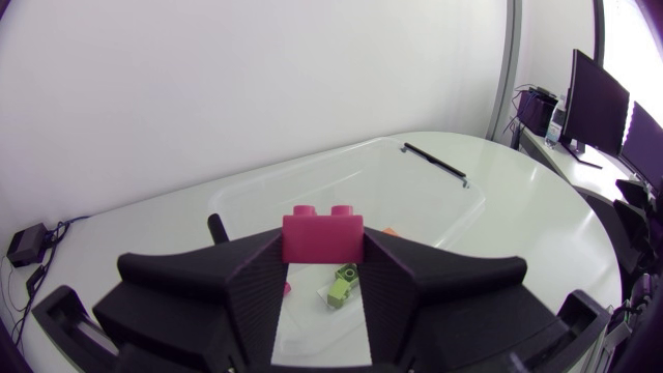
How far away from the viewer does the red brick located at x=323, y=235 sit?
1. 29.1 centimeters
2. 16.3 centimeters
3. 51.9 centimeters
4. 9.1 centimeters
4.
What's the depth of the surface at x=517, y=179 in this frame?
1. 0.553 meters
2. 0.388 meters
1.
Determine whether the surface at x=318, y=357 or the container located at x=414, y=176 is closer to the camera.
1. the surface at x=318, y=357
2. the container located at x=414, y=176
1.
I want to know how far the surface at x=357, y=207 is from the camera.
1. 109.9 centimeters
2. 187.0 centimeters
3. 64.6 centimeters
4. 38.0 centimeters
4.
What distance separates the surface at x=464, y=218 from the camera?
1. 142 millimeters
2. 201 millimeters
2.
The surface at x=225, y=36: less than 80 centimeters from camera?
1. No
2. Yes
2.
